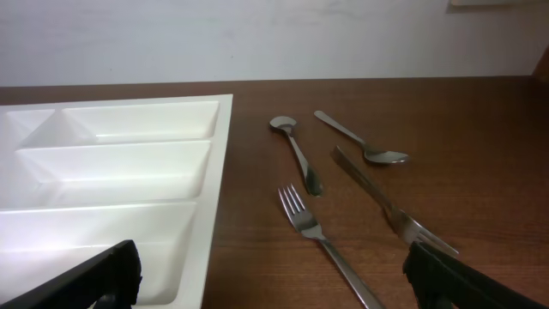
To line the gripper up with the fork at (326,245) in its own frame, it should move 5.2 centimeters right and 12.4 centimeters down.
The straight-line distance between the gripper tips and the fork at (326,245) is 19.4 centimeters.
